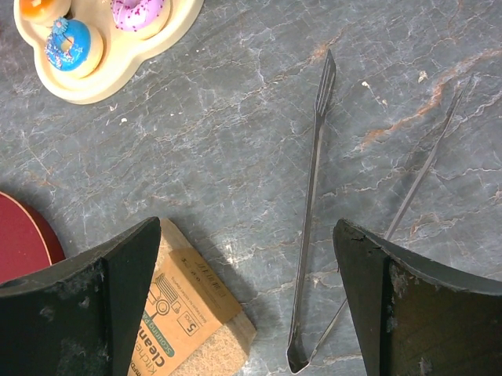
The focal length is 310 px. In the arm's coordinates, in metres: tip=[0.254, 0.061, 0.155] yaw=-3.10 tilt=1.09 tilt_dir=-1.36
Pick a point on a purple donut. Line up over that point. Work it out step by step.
Purple donut: pixel (133, 15)
Spot straight below the gripper: (294, 233)
Error right in the picture ≈ -0.159 m
Error up in the picture ≈ 0.238 m
Picture right, in the arm's axes = (cos(yaw), sin(yaw)) = (cos(-3.10), sin(-3.10)) = (-0.999, -0.042)
Picture up, in the arm's axes = (-sin(yaw), cos(yaw)) = (0.042, -0.999)
Move = error right × picture right + error up × picture up = -0.159 × (-0.999, -0.042) + 0.238 × (0.042, -0.999) = (0.169, -0.231) m
New position = tip + move = (0.254, 0.061) + (0.169, -0.231) = (0.423, -0.170) m
Distance to move = √(0.169² + (-0.231)²) = 0.286 m
Already lined up (within 0.02 m)? 0.286 ≥ 0.02, so no
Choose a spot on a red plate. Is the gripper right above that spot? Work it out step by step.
Red plate: pixel (30, 247)
Spot straight below the gripper: (294, 233)
Error right in the picture ≈ -0.324 m
Error up in the picture ≈ -0.011 m
Picture right, in the arm's axes = (cos(yaw), sin(yaw)) = (cos(-3.10), sin(-3.10)) = (-0.999, -0.042)
Picture up, in the arm's axes = (-sin(yaw), cos(yaw)) = (0.042, -0.999)
Move = error right × picture right + error up × picture up = -0.324 × (-0.999, -0.042) + (-0.011) × (0.042, -0.999) = (0.323, 0.025) m
New position = tip + move = (0.254, 0.061) + (0.323, 0.025) = (0.577, 0.086) m
Distance to move = √(0.323² + 0.025²) = 0.324 m
Lined up (within 0.02 m)? 0.324 ≥ 0.02, so no
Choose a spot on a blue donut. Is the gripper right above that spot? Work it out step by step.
Blue donut: pixel (65, 29)
Spot straight below the gripper: (294, 233)
Error right in the picture ≈ -0.250 m
Error up in the picture ≈ 0.240 m
Picture right, in the arm's axes = (cos(yaw), sin(yaw)) = (cos(-3.10), sin(-3.10)) = (-0.999, -0.042)
Picture up, in the arm's axes = (-sin(yaw), cos(yaw)) = (0.042, -0.999)
Move = error right × picture right + error up × picture up = -0.250 × (-0.999, -0.042) + 0.240 × (0.042, -0.999) = (0.260, -0.229) m
New position = tip + move = (0.254, 0.061) + (0.260, -0.229) = (0.514, -0.168) m
Distance to move = √(0.260² + (-0.229)²) = 0.346 m
Lined up (within 0.02 m)? 0.346 ≥ 0.02, so no
